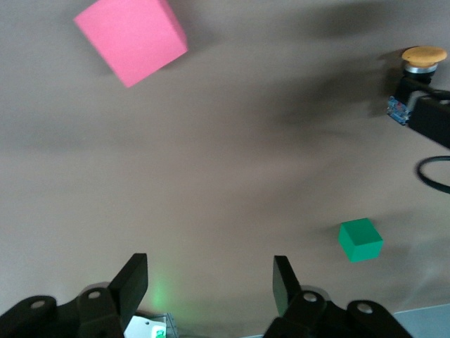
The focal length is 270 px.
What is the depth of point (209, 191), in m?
0.39
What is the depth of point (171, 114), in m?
0.31
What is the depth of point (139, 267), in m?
0.14
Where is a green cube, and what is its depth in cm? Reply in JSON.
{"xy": [361, 242], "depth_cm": 44.4}
